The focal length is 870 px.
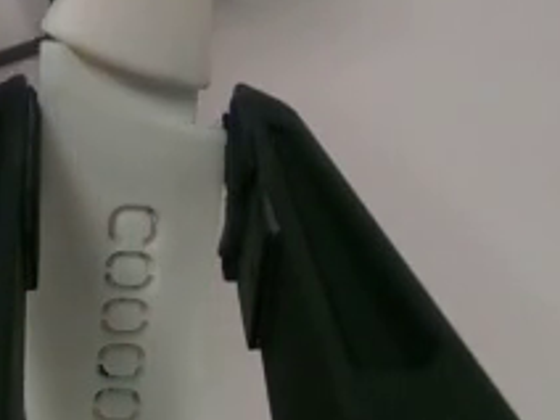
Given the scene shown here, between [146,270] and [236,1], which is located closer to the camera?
[146,270]

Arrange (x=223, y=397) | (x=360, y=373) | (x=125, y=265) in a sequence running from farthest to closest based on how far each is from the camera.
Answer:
1. (x=223, y=397)
2. (x=125, y=265)
3. (x=360, y=373)

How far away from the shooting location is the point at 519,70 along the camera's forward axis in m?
0.415

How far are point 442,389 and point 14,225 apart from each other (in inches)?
1.74

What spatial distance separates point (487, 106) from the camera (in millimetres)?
407

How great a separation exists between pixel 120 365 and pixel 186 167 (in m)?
0.031

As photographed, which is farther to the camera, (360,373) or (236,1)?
(236,1)

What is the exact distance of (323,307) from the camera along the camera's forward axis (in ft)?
0.288

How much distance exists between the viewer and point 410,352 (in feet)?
0.287

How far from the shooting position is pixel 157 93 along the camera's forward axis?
0.355 ft

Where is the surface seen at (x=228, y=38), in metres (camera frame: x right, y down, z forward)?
(-0.025, -0.081, 0.409)

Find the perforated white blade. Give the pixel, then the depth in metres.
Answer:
(130, 318), 0.118 metres

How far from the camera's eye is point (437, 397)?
3.20 inches

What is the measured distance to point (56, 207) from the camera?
0.110m

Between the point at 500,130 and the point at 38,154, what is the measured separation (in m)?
0.322

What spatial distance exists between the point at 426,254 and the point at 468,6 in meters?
0.126

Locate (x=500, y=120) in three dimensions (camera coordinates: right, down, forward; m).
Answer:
(0.092, -0.040, 0.405)

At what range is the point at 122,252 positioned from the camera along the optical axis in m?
0.114
